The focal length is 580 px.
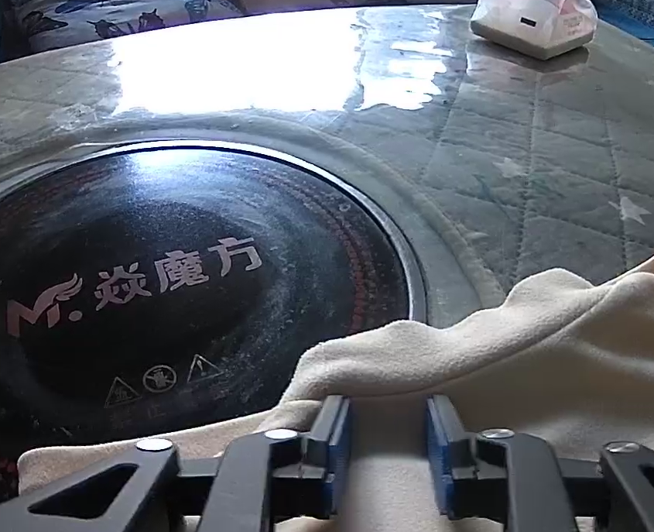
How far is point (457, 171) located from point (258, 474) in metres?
0.244

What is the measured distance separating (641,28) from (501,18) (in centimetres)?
181.7

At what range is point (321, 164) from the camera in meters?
0.303

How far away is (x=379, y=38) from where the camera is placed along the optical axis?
47.2 centimetres

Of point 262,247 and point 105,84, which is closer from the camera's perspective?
point 262,247

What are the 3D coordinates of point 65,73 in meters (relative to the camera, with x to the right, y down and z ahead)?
(-0.210, -0.151, 0.405)

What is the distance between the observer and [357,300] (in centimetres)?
22.6

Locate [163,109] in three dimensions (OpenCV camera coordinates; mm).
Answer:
(-107, -100, 352)

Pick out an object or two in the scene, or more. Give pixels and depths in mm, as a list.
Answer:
- black round hob (153,300): 224 mm
- quilted table (618,161): 322 mm

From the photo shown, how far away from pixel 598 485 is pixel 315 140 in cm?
26.7

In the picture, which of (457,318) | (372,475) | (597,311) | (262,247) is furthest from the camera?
(262,247)

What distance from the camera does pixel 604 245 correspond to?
0.253 meters

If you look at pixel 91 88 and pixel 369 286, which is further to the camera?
pixel 91 88

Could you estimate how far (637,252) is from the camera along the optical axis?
0.251m

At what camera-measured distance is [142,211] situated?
269mm

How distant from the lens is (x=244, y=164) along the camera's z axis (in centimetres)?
30.2

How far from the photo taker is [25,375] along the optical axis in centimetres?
19.0

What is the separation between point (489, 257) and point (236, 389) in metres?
0.124
